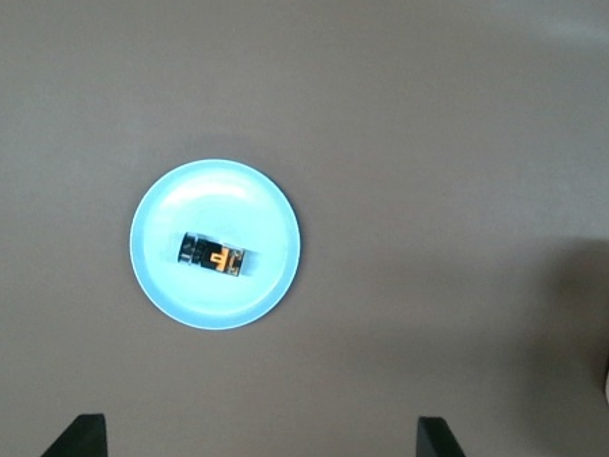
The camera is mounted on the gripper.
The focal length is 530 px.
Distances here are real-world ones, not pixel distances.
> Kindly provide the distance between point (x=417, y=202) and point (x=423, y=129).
Looks like 0.081 m.
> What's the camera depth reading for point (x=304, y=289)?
Somewhere near 0.591 m.
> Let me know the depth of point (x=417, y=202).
Roughly 0.589 m.
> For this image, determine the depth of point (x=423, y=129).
About 0.588 m.
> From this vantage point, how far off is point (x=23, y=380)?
Maybe 0.590 m.
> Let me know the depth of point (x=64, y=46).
Approximately 0.582 m.
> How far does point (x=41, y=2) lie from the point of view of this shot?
It's roughly 0.581 m from the lens.
